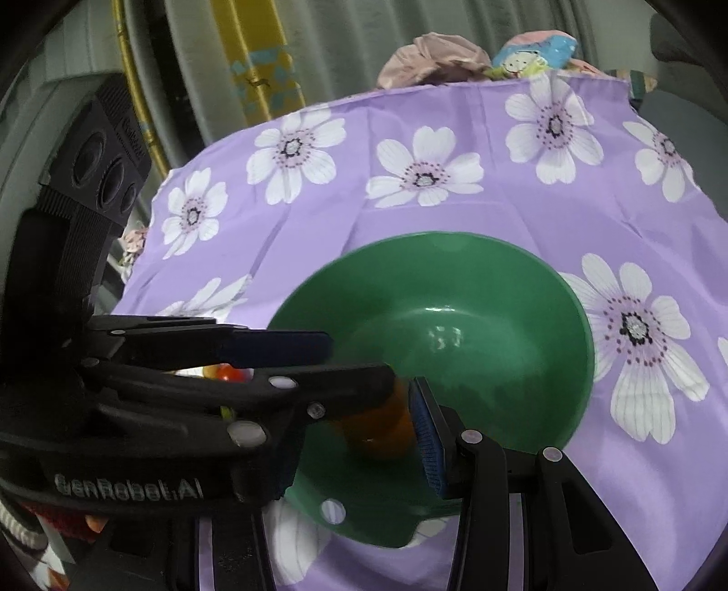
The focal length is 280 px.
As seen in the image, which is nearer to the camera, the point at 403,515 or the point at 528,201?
the point at 403,515

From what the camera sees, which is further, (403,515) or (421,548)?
(421,548)

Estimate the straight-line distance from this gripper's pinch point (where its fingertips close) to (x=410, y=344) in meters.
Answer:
0.115

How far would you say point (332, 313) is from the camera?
23.6cm

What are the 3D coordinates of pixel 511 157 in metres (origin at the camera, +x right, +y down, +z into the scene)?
(0.310, -0.321, 0.459)

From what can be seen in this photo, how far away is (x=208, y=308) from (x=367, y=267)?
259mm

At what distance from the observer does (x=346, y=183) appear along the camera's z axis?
54.3 cm

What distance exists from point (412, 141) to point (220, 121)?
828mm

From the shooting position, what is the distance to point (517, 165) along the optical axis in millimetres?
459

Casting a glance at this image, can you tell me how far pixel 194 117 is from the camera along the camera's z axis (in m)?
0.765

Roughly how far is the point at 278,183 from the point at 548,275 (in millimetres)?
578

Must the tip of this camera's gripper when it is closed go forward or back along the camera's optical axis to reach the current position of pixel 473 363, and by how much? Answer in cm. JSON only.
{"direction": "forward", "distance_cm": 8.0}

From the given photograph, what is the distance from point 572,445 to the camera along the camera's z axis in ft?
0.462

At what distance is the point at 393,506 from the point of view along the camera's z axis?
0.285ft

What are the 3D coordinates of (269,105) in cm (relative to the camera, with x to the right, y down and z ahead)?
(-34.5, -76.3, 79.1)

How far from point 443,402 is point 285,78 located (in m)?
1.145

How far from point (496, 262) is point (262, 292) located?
11.10 inches

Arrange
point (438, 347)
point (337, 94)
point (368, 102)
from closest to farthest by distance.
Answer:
point (438, 347) → point (368, 102) → point (337, 94)

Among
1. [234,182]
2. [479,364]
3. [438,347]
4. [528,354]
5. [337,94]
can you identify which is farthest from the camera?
[337,94]

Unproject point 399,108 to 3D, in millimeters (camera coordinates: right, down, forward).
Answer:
(78, -424, 472)

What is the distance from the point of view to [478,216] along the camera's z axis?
380mm

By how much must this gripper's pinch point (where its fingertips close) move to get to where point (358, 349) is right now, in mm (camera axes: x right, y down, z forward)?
(-4, -4, 109)

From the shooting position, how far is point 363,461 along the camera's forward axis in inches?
5.52

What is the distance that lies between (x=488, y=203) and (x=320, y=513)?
1.522ft

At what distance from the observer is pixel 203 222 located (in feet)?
2.034

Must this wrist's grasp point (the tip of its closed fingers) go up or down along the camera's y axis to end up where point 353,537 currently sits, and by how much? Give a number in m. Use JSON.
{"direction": "down", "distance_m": 0.055}

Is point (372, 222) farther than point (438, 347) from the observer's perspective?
Yes
